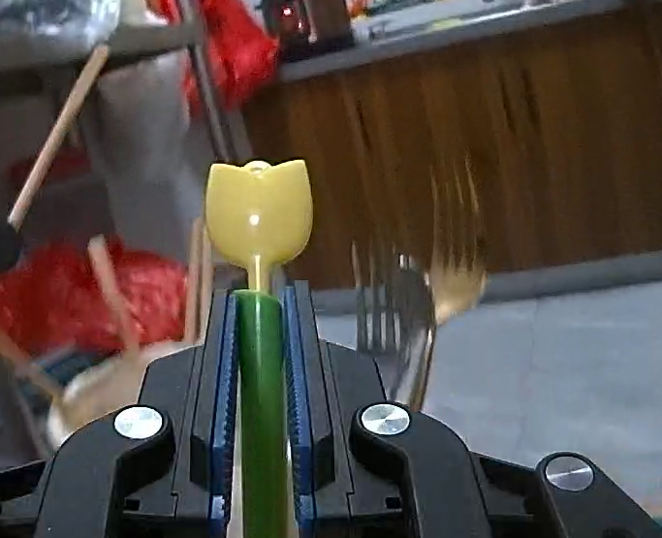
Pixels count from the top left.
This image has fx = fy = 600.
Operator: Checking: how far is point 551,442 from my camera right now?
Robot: approx. 1087 millimetres
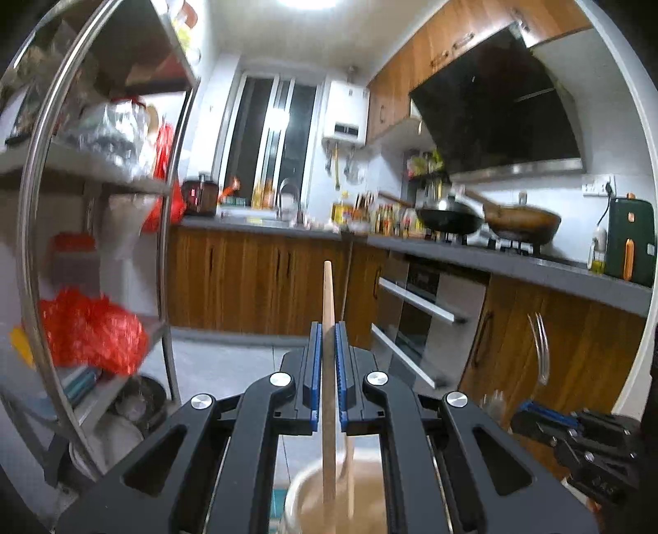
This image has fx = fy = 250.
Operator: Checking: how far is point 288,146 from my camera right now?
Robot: approx. 2000 millimetres
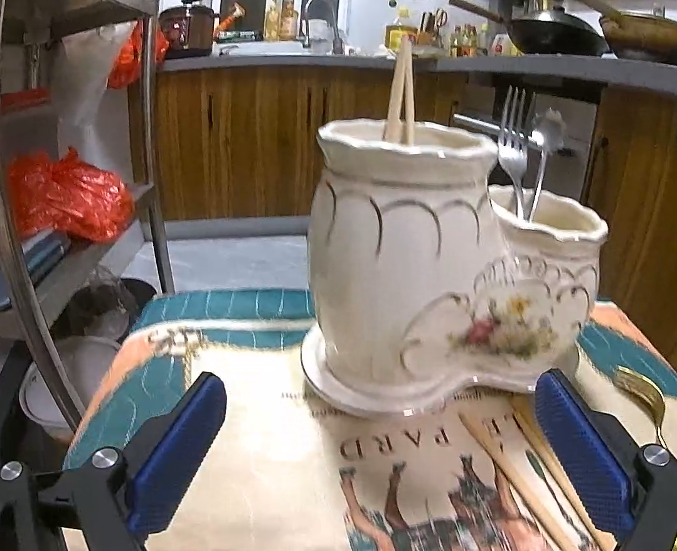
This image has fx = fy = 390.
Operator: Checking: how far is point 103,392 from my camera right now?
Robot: approx. 217 millimetres
